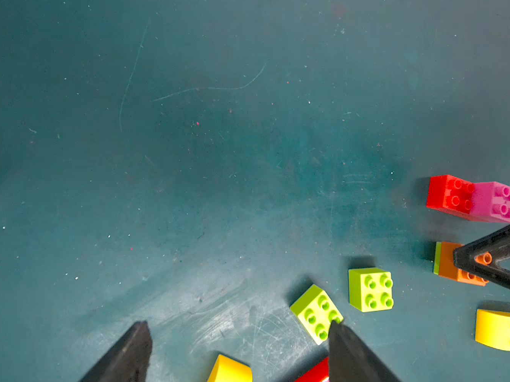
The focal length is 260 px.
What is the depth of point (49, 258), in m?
0.198
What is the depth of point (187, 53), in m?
0.226
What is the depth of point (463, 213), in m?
0.253
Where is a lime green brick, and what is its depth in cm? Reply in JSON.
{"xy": [315, 310], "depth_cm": 22.3}
